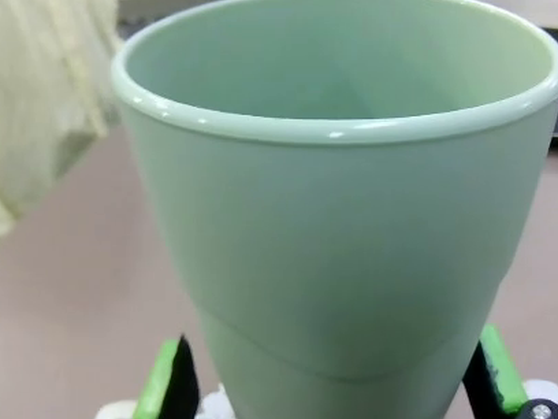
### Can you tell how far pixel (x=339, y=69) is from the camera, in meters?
0.131 m

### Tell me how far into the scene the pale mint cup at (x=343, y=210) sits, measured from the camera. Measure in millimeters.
67 mm

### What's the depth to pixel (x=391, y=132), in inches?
2.4 in

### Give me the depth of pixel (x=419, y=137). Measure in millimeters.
61 mm

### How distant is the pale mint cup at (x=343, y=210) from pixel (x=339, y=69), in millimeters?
76 mm

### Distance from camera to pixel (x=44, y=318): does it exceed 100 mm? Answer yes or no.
yes

